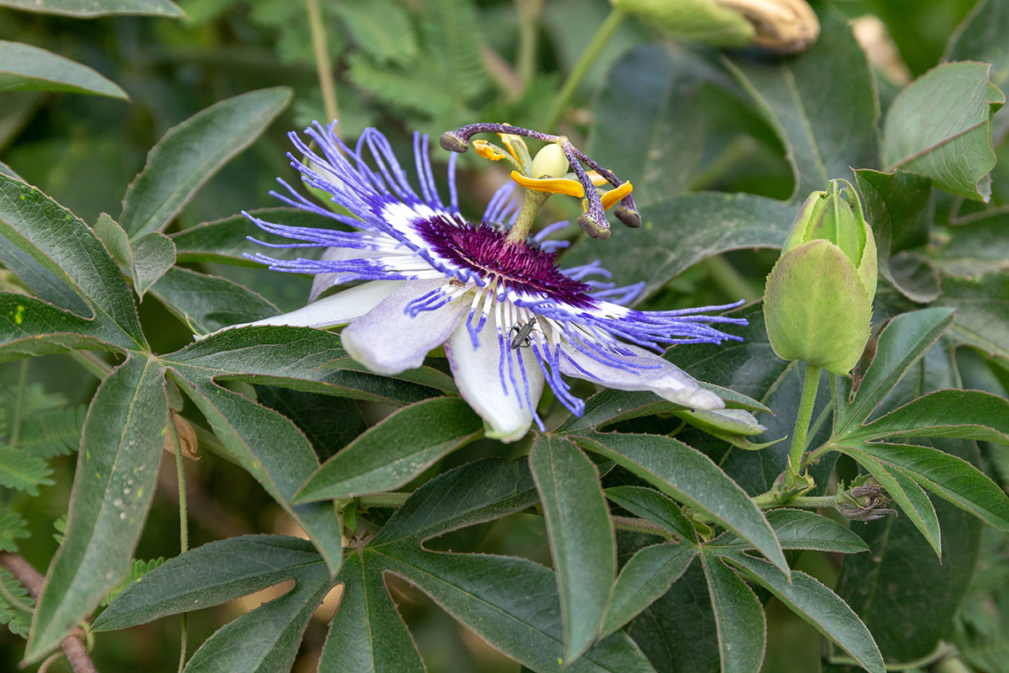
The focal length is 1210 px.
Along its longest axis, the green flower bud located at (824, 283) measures 29 millimeters.
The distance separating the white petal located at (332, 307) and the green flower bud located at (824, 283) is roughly 82 millimeters.
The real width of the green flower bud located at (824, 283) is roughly 17 millimeters.
